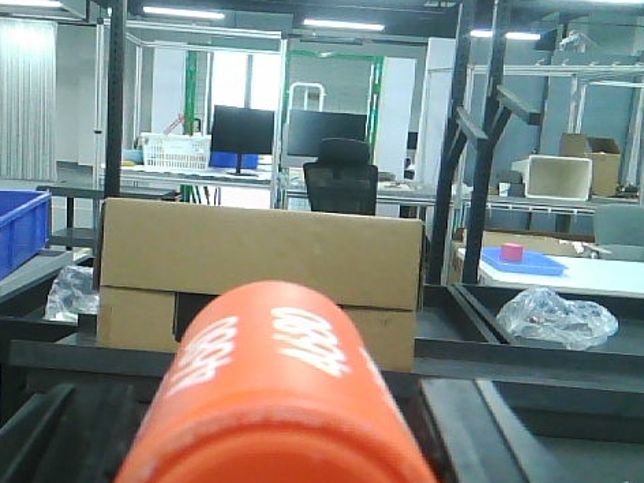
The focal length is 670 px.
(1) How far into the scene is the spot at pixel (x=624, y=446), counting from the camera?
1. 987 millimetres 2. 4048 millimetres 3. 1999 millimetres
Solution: 1
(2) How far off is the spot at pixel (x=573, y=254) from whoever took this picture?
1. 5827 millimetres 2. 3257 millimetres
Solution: 2
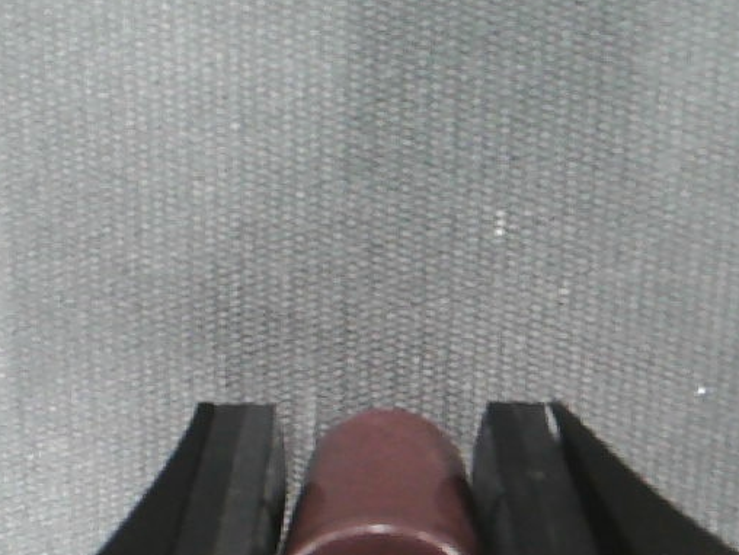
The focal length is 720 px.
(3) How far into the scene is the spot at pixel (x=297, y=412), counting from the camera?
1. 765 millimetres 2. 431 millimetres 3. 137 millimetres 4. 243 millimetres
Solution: 3
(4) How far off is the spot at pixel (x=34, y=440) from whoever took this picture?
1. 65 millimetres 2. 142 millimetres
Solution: 2
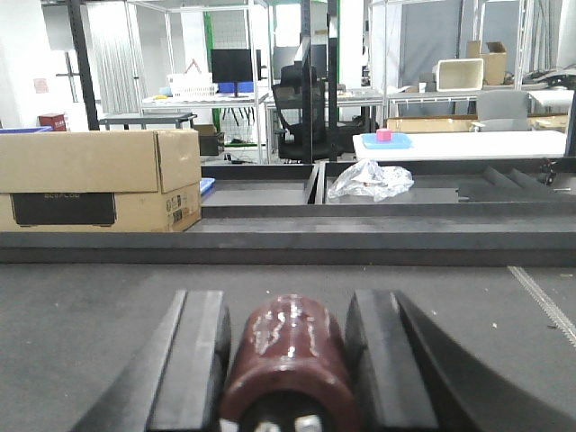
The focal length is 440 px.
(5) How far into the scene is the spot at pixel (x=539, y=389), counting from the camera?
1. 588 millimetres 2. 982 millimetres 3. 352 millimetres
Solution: 1
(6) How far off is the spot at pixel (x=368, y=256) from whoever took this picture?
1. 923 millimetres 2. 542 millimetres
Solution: 1
